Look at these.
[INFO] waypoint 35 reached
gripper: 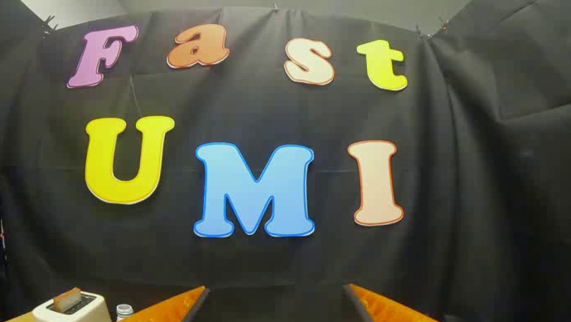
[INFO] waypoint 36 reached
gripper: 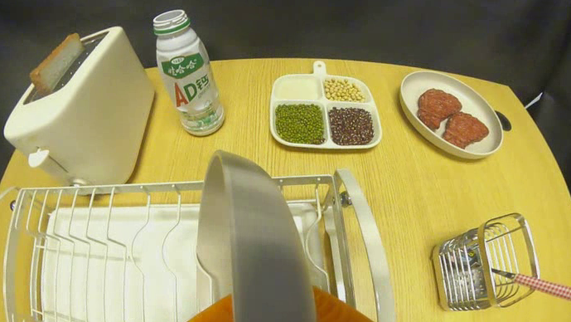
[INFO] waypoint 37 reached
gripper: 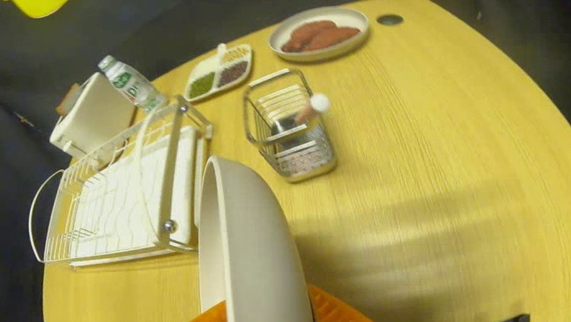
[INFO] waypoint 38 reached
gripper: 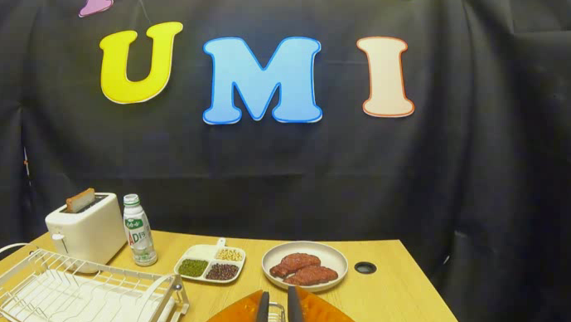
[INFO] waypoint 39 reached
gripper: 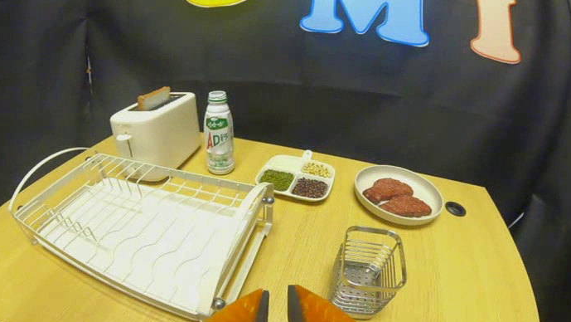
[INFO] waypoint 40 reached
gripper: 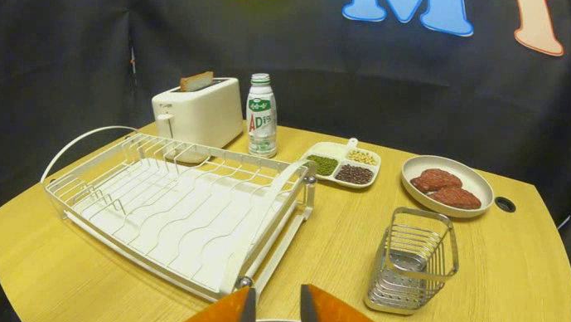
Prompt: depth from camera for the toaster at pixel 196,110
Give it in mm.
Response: 483

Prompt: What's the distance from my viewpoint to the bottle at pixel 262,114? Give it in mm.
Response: 515

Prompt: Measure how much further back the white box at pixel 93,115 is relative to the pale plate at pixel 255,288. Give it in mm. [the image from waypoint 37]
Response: 387

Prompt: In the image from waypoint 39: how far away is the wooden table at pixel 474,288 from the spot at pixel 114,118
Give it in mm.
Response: 721

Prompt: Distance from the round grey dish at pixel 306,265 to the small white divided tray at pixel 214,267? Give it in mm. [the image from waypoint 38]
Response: 206

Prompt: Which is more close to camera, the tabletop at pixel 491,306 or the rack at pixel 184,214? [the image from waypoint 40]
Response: tabletop

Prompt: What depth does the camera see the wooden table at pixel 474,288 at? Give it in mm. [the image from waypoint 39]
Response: 299

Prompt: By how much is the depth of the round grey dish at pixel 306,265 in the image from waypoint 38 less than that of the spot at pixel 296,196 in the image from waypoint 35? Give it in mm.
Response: 182

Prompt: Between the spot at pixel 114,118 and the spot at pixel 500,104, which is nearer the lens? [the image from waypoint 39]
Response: spot at pixel 114,118

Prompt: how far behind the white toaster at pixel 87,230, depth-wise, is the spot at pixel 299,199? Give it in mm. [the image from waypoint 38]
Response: 338

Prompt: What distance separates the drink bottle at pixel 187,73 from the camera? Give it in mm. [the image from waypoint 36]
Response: 260

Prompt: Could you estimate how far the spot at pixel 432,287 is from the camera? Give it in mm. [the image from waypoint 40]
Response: 212

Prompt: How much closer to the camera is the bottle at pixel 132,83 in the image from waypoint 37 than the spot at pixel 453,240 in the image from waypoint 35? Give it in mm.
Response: 249

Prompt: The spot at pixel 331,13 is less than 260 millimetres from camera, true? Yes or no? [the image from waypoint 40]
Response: No.

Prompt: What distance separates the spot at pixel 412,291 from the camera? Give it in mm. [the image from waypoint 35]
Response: 707

